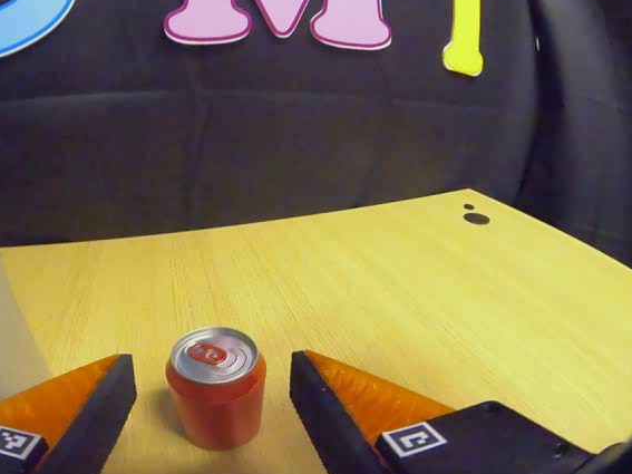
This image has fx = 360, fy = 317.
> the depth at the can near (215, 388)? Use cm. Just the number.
18.4
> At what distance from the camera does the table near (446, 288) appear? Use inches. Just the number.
19.6
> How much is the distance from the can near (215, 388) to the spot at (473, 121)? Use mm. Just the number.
765
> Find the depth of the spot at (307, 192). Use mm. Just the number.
627
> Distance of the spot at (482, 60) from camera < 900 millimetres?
Yes
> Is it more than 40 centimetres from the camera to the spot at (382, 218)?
Yes
